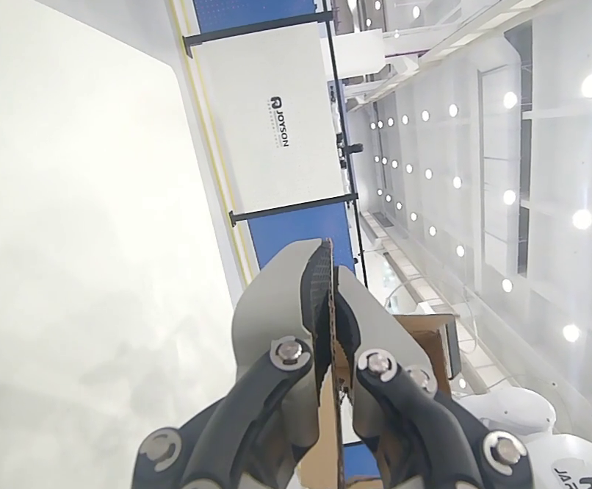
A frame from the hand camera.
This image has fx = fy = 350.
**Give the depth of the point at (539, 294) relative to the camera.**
It's about 516.9 centimetres away.

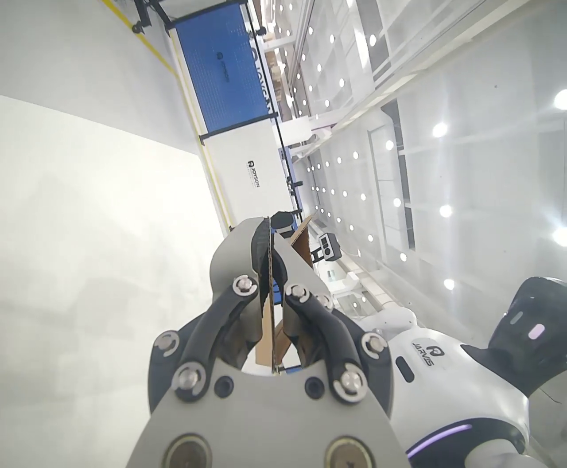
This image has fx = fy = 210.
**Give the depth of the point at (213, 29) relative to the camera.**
It's about 274.3 centimetres away.

